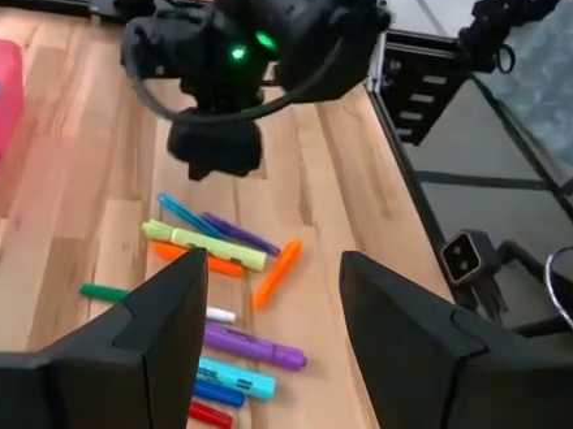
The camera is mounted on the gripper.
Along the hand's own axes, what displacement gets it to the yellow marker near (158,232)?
3.7in left, 4.5in down and 10.8in forward.
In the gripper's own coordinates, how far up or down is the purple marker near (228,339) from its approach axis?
6.9in down.
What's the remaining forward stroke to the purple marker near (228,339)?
About 7.6in.
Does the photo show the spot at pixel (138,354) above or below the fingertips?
Below.
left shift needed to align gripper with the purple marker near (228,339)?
Yes.
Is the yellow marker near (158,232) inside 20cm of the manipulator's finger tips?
No.
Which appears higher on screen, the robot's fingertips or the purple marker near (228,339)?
The robot's fingertips.
